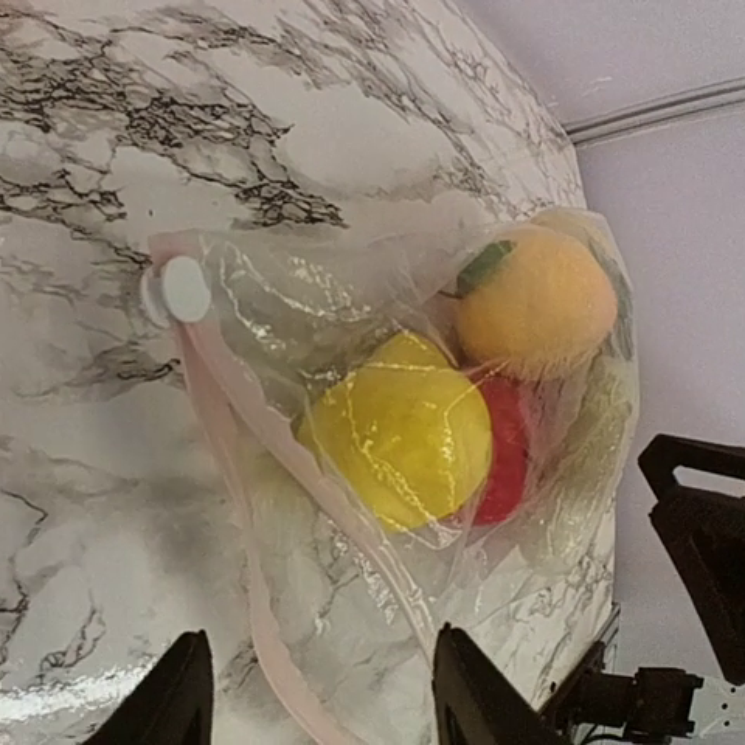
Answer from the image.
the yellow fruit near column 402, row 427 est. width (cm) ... 6.4
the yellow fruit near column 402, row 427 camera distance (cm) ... 17.6
